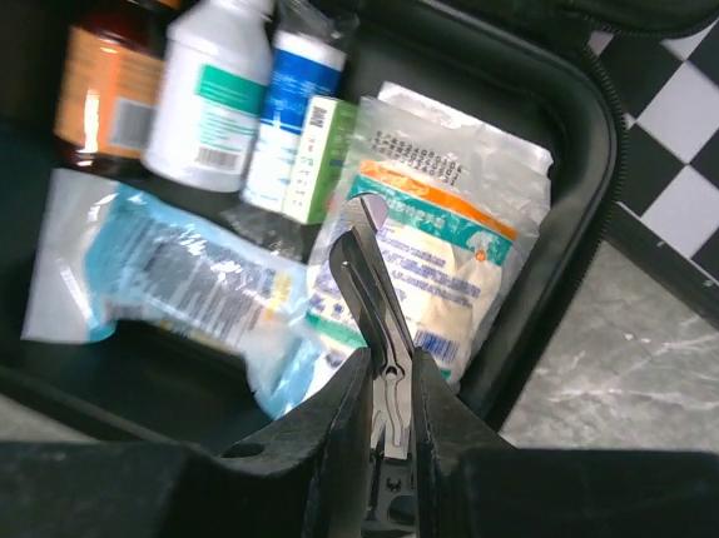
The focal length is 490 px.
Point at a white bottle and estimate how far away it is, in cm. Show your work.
Position in the image: (218, 68)
Edges: (163, 79), (262, 99)
Size in pixels = √((262 − 163)² + (99 − 79)²) = 101 px
True size ≈ 4.3 cm
Depth = focal length × true size / size in pixels = 490 × 4.3 / 101 = 20.9 cm
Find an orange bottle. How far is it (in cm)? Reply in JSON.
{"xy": [118, 40], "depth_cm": 21.1}
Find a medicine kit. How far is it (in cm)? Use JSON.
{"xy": [510, 63], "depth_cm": 21.0}
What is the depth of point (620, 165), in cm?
16.7
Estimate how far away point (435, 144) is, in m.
0.22
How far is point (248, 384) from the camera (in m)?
0.29
